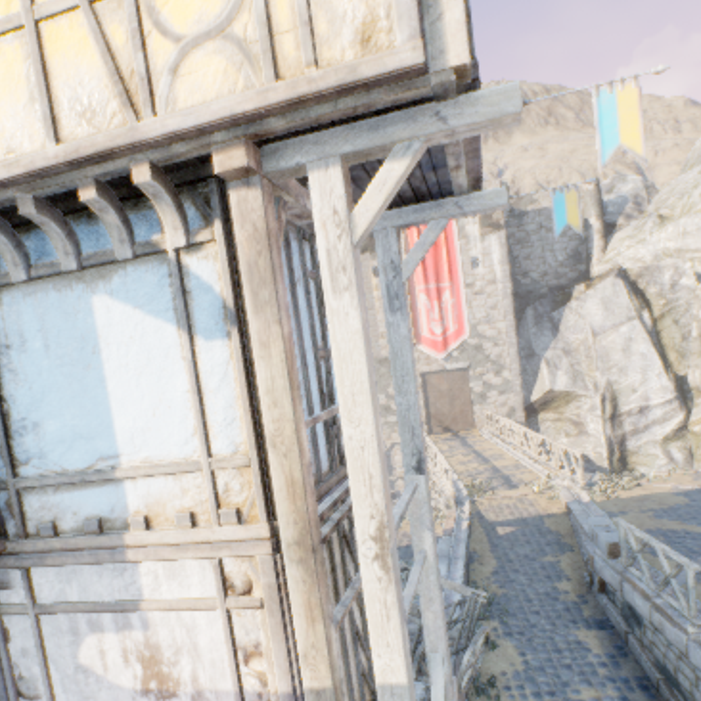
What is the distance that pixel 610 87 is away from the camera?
4.30 meters

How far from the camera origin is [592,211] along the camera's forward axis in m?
41.5

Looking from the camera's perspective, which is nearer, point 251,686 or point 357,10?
point 357,10

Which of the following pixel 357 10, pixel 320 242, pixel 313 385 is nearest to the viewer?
pixel 357 10

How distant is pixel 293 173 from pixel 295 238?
202 cm

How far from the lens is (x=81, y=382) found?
5.19 metres

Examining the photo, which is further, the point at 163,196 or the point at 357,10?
the point at 163,196

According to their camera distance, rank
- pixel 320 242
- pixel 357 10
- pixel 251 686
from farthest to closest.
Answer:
pixel 251 686
pixel 320 242
pixel 357 10

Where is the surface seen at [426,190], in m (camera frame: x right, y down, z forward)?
(0.76, -1.60, 6.74)

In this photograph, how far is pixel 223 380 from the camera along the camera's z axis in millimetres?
4912

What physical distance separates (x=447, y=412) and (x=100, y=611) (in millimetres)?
35087

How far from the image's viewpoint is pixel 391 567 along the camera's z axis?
4.43 m

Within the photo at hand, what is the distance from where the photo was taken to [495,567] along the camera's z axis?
16.4m

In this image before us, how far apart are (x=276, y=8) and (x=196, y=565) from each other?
4.13 meters

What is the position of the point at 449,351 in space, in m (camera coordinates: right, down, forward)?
(6.01, 0.30, 38.96)

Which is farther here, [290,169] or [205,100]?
[290,169]

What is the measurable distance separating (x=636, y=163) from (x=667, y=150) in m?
3.15

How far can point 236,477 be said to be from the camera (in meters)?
4.89

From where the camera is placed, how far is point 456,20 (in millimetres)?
4047

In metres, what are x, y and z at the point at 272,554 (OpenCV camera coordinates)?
(-0.64, 1.67, 4.78)

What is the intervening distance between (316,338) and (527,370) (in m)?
35.2

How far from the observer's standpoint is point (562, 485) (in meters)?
21.1

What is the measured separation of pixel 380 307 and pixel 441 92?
3508 cm
